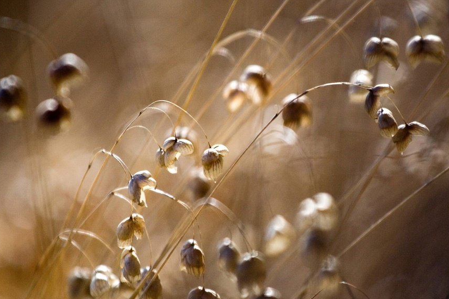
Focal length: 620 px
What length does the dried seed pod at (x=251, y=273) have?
1.5 centimeters
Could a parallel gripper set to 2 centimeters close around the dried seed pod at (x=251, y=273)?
yes
